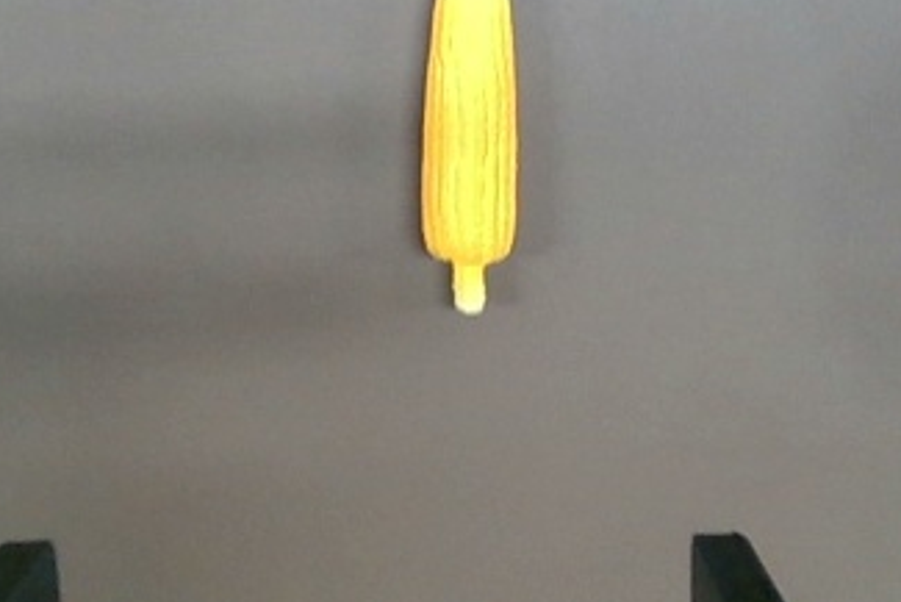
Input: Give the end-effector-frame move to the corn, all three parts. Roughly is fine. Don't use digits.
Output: Three centimetres right, then six centimetres up, then forty centimetres forward.
